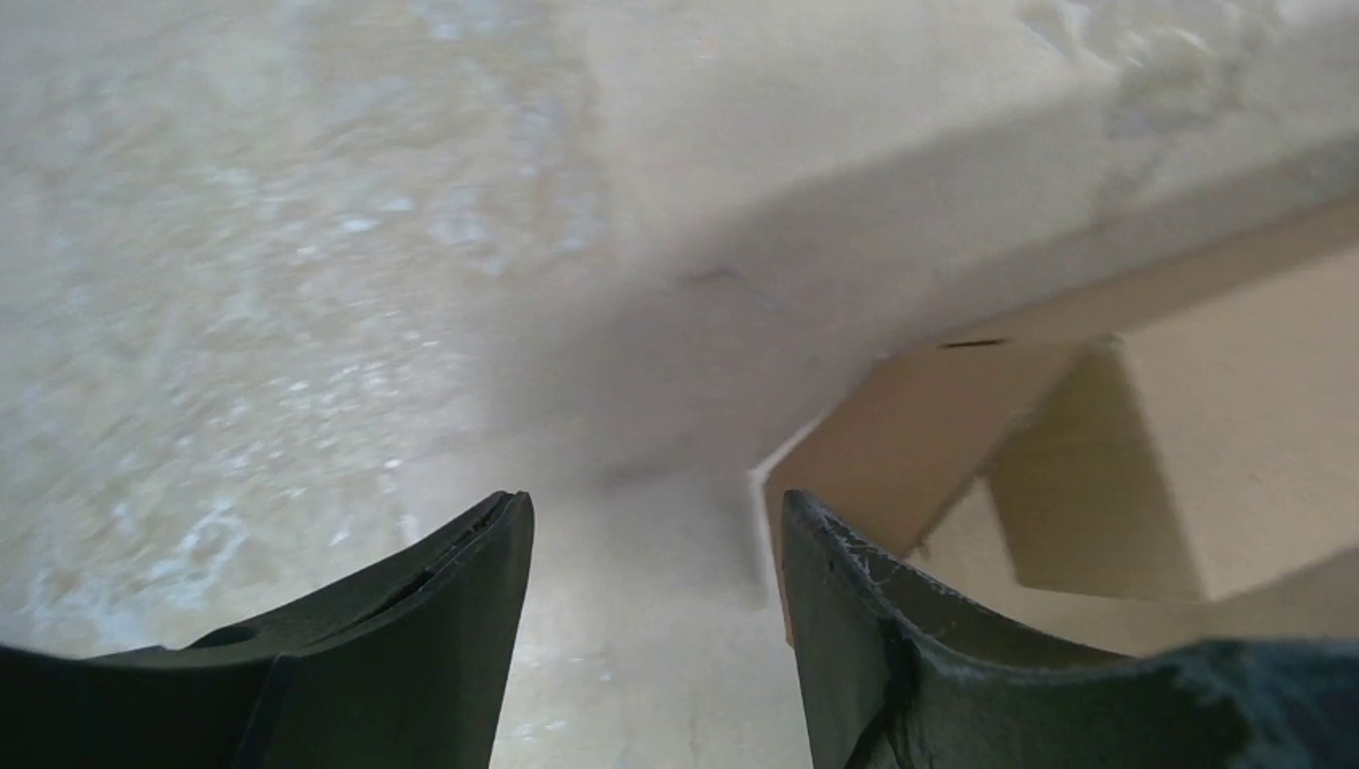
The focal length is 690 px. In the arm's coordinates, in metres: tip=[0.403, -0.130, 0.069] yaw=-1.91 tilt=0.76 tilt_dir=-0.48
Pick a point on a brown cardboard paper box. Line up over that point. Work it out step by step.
Brown cardboard paper box: pixel (1125, 425)
Spot straight below the gripper: (637, 461)
Offset right in the picture ≈ 0.079 m
Offset up in the picture ≈ 0.023 m
Picture right, in the arm's axes = (cos(yaw), sin(yaw)) = (cos(-1.91), sin(-1.91)) = (-0.333, -0.943)
Picture up, in the arm's axes = (-sin(yaw), cos(yaw)) = (0.943, -0.333)
Move = offset right × picture right + offset up × picture up = 0.079 × (-0.333, -0.943) + 0.023 × (0.943, -0.333) = (-0.005, -0.082) m
Goal = tip + move = (0.403, -0.130) + (-0.005, -0.082) = (0.398, -0.212) m
Distance to move = √((-0.005)² + (-0.082)²) = 0.082 m
Already lined up (within 0.02 m)? 0.082 ≥ 0.02, so no
